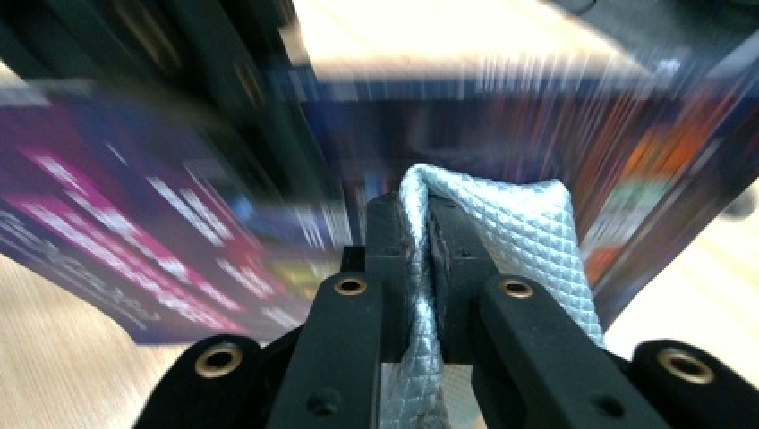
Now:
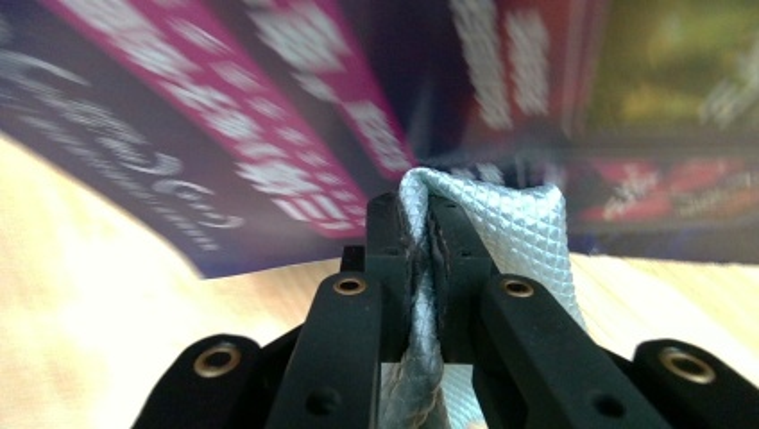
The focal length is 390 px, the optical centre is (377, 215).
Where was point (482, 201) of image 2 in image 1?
moved
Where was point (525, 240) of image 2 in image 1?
moved
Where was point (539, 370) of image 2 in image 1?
on the gripper
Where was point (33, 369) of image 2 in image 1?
[122, 386]
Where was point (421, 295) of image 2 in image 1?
moved
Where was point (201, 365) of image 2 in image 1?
on the gripper
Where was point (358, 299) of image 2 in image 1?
on the gripper
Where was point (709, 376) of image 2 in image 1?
on the gripper
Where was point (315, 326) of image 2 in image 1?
on the gripper
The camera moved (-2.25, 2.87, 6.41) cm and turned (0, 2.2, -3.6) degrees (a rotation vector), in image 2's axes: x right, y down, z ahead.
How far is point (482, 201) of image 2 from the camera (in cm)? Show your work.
In image 1: it moved, so can't triangulate
Estimated depth ≈ 9.8 cm
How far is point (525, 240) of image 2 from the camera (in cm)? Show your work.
In image 1: it moved, so can't triangulate
Estimated depth ≈ 9.9 cm
